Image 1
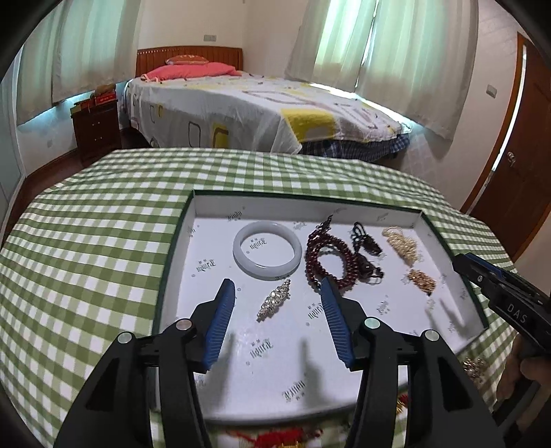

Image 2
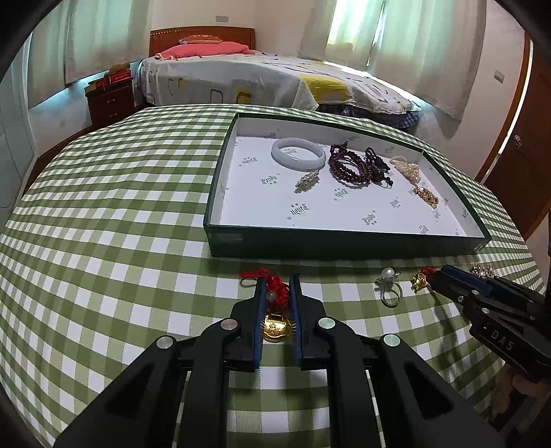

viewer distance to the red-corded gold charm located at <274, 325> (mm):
115
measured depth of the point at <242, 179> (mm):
207
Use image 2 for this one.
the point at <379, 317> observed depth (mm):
132
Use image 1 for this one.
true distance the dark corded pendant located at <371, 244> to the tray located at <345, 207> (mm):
57
